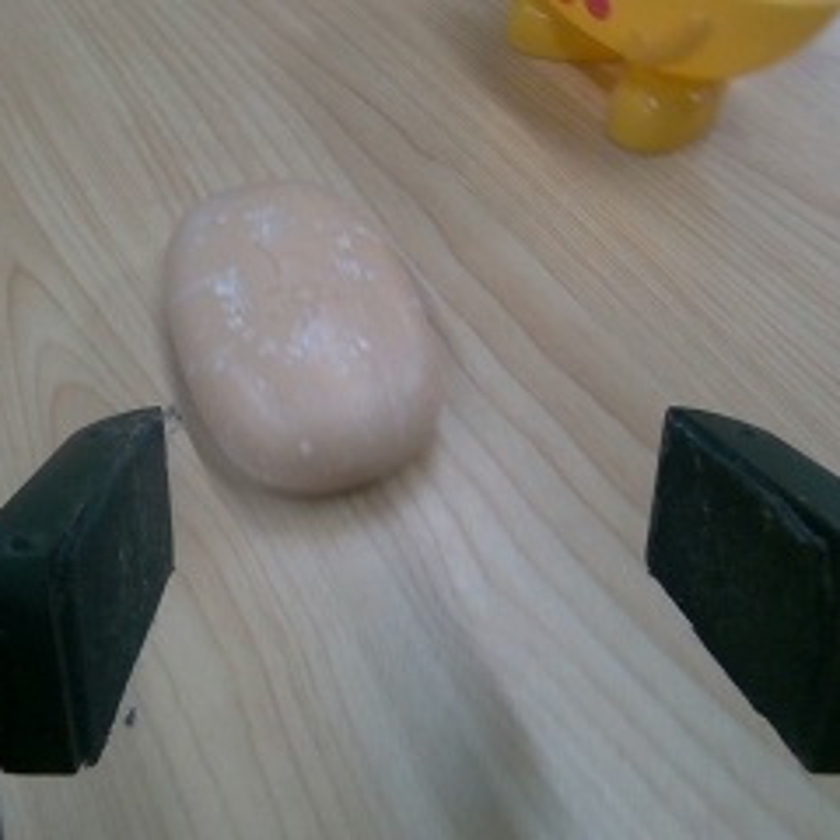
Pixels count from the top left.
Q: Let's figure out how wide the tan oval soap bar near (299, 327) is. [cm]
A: Looks like 5.7 cm.
